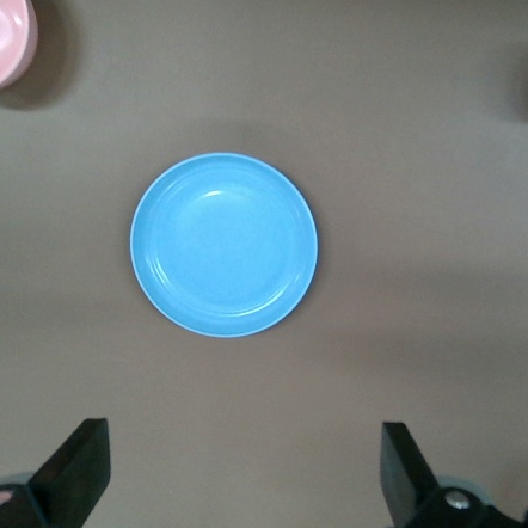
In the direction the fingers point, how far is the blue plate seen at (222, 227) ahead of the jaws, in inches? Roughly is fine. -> 14
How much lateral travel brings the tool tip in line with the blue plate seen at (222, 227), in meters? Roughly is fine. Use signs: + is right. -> -0.05
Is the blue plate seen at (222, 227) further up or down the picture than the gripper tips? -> up
